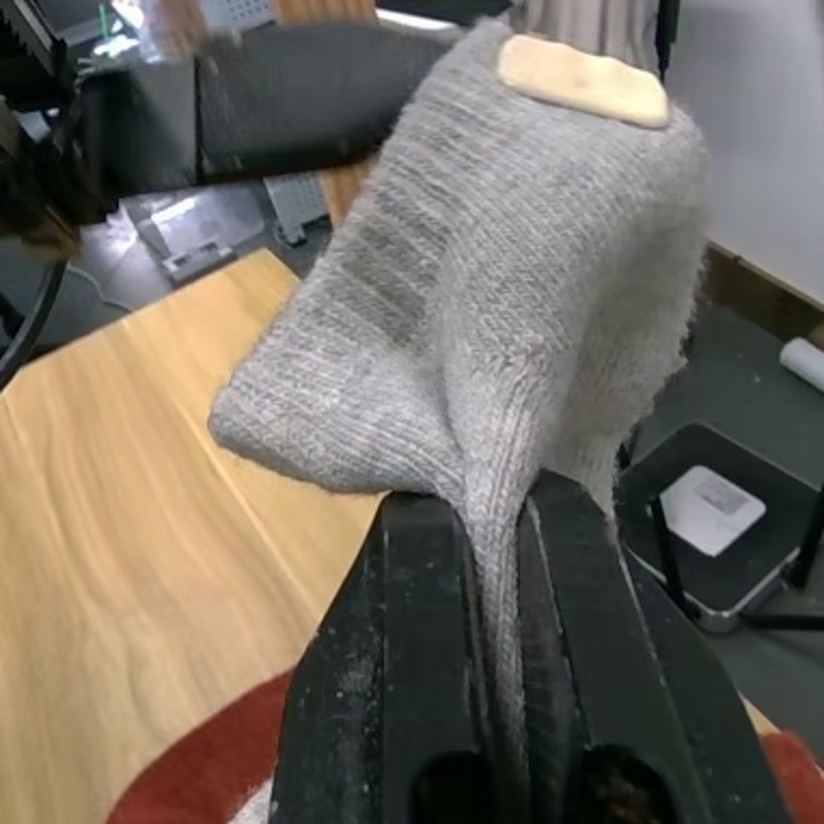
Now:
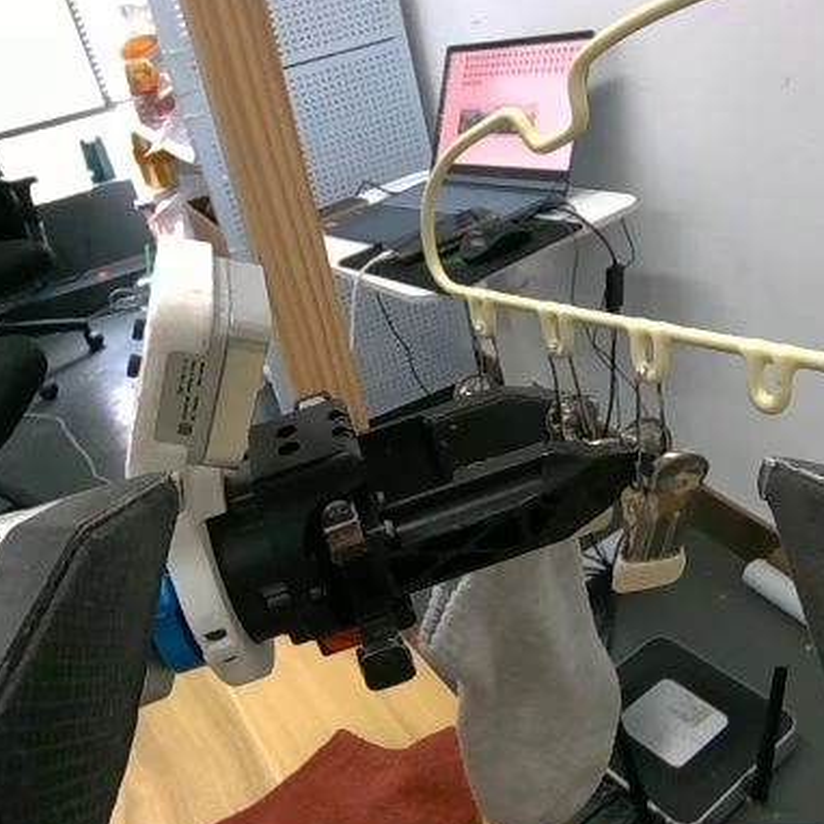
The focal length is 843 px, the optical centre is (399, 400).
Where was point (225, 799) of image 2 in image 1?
[257, 655]
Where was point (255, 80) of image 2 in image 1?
out of view
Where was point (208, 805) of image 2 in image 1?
[236, 663]
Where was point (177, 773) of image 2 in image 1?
[192, 621]
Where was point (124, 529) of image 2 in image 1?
on the gripper
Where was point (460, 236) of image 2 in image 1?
out of view
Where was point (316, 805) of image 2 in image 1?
hidden
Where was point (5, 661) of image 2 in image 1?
on the gripper
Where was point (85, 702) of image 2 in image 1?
on the gripper
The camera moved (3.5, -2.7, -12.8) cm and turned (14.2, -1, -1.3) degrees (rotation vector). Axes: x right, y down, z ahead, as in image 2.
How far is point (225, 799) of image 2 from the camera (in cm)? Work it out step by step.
Same point in image 1: (257, 655)
Lens distortion: small
Corrected for the turn = (257, 655) rotated by (-14.2, 1, 1.3) degrees = (248, 902)
Shift in y = 902 - 799 = 103 px
Pixels from centre = 902 - 400 = 502 px
Depth = (focal length * move down - pixels from centre * move ahead) / shift = (843 * (-2.7) - 502 * (-12.8)) / 103 = (-2276.1 - (-6425.6)) / 103 = 4149.5 / 103 = 40.3 cm
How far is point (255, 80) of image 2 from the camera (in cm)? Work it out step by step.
Same point in image 1: out of view, so can't triangulate
Estimated depth ≈ 49.6 cm
